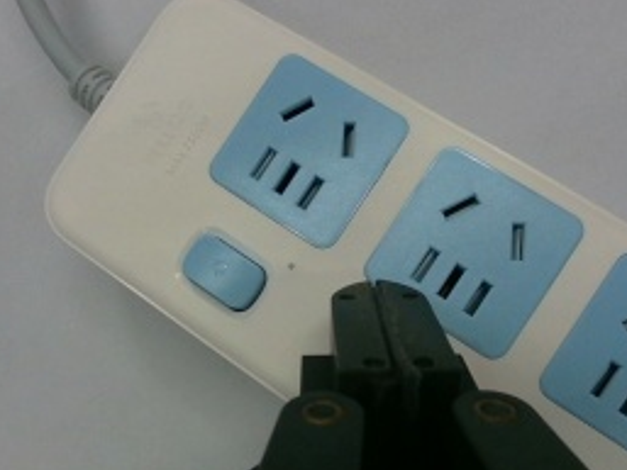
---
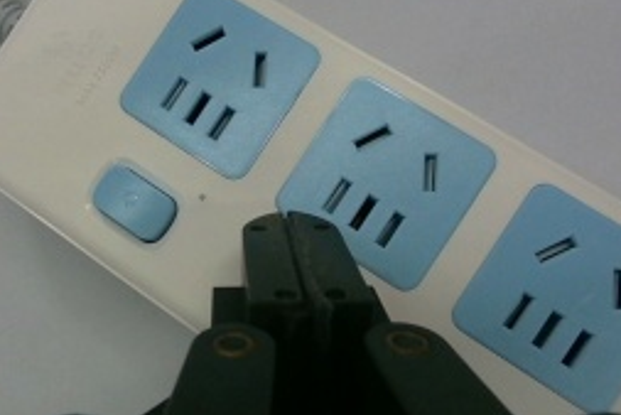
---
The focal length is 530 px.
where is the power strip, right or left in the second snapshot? left
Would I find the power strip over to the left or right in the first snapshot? left
